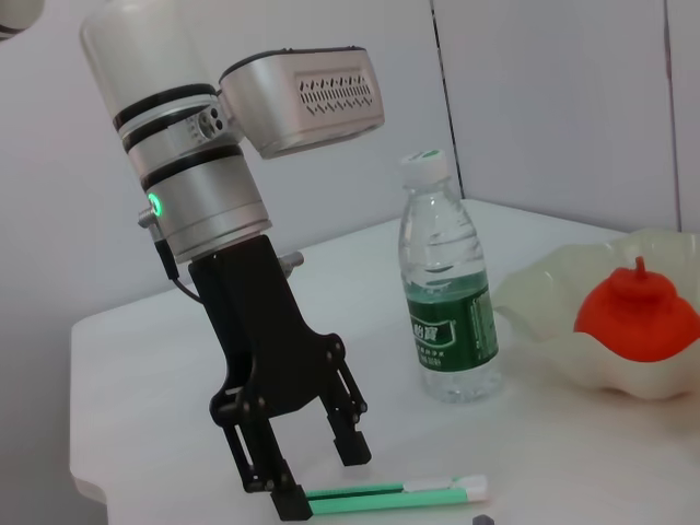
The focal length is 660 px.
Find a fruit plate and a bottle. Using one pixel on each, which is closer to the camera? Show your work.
Fruit plate: pixel (540, 298), depth ≈ 53.0 cm
Bottle: pixel (441, 256), depth ≈ 44.1 cm
Compare the depths: 44.1 < 53.0
Closer to the camera: bottle
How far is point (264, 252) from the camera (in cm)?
35.7
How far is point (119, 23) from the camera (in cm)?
32.8
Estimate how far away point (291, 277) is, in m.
0.85
